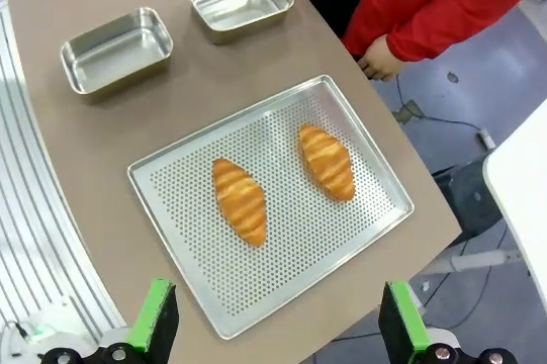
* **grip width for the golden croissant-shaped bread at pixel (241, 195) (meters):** 0.07
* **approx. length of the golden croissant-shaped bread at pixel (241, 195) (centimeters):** 12
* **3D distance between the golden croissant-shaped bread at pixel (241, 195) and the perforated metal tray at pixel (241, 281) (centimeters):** 13
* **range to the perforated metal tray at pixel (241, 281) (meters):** 0.55
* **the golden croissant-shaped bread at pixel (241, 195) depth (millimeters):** 535
